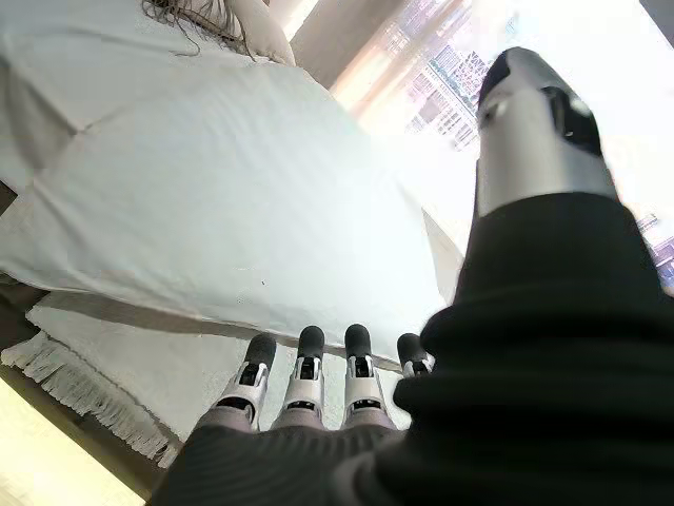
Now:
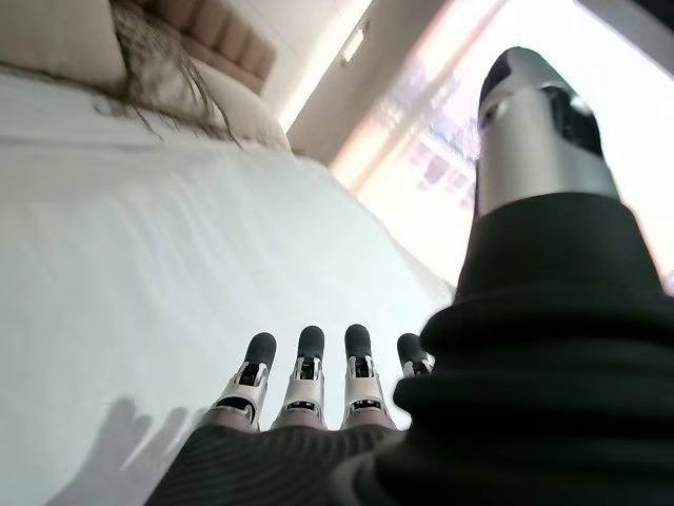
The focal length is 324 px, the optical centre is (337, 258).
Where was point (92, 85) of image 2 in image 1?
out of view
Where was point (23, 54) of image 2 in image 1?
out of view
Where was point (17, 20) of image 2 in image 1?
out of view
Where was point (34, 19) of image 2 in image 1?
out of view
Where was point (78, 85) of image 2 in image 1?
out of view
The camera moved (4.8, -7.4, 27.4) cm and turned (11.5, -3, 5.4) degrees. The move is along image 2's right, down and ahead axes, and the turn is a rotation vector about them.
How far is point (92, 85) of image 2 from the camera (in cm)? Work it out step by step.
Same point in image 1: out of view, so can't triangulate
Depth: about 85.7 cm
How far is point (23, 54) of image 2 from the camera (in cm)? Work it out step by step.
Same point in image 1: out of view, so can't triangulate
Depth: about 69.3 cm
